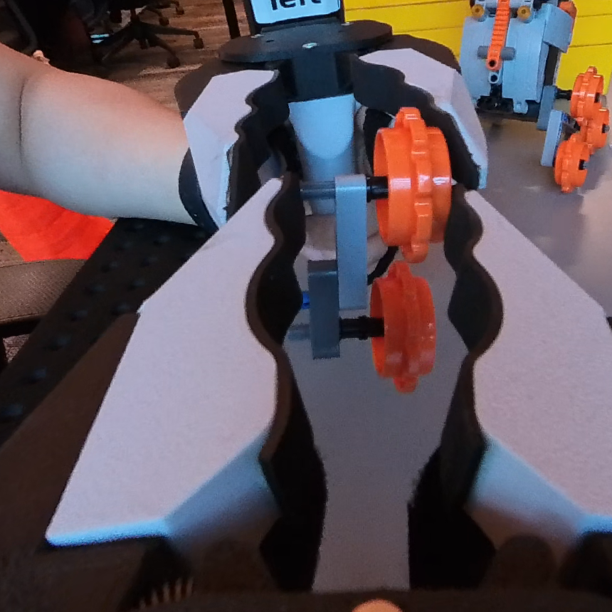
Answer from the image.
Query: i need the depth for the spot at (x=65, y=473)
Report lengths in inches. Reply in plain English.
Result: 3.0 inches, roughly.
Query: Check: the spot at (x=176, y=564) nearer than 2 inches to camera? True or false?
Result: false
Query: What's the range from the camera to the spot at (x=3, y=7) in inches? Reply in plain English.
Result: Approximately 94.7 inches.
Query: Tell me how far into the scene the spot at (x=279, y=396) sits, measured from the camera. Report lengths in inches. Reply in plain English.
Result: Depth: 3.2 inches.
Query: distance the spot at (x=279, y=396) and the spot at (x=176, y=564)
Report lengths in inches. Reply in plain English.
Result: Estimated: 0.9 inches.
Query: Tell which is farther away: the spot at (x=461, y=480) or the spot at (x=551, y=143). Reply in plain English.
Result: It would be the spot at (x=551, y=143).
